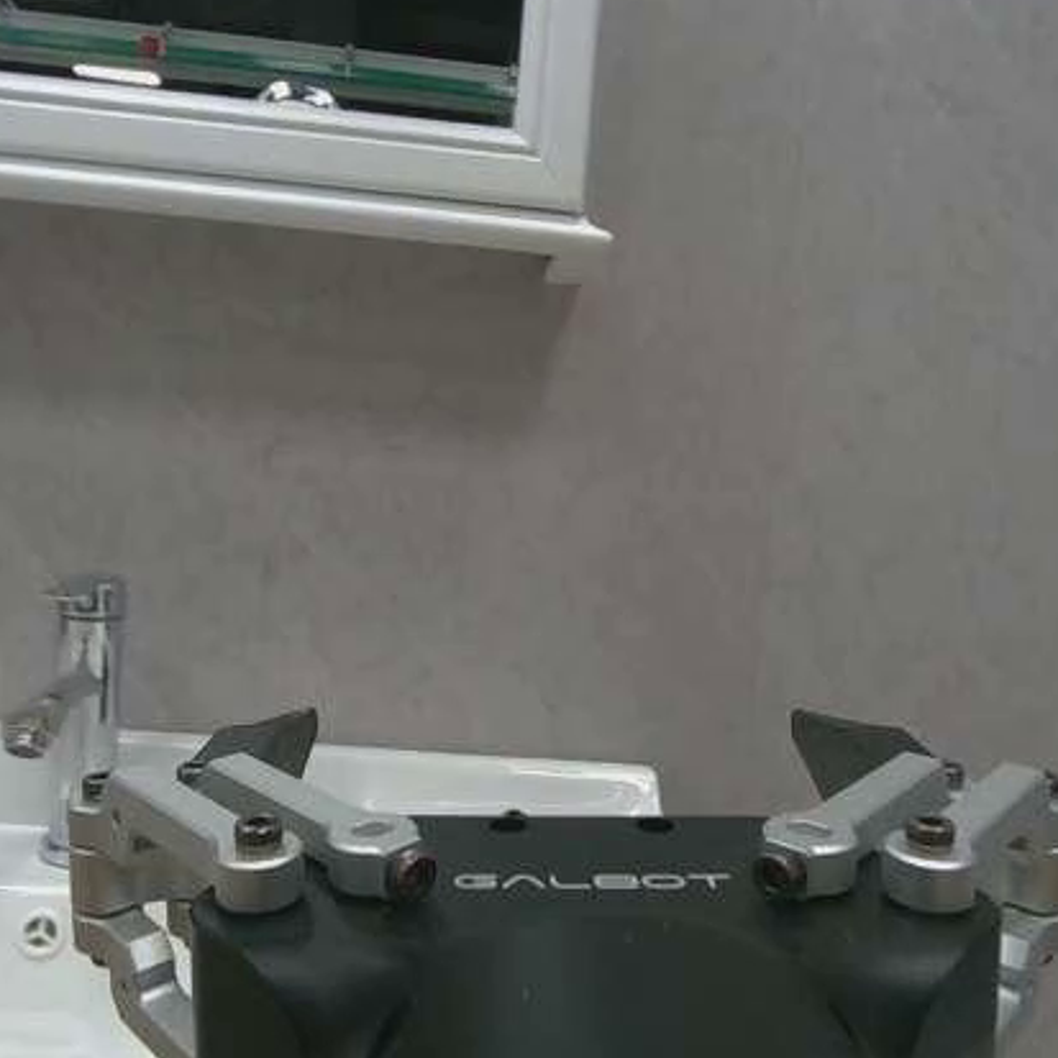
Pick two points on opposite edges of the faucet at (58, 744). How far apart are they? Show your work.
True span ≈ 19.3 cm
Opposite edges: (51, 864), (69, 580)
Span in the image = √((69 − 51)² + (864 − 580)²) = 285 px
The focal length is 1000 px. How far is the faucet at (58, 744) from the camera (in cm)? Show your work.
Distance from the camera = focal length × true span / span in the image = 1000 × 19.3 / 285 = 67.7 cm
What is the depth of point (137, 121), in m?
0.612
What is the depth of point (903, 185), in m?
0.769
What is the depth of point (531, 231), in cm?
63.2
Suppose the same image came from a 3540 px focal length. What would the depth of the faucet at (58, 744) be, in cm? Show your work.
Distance from the camera = focal length × true span / span in the image = 3540 × 19.3 / 285 = 239.7 cm
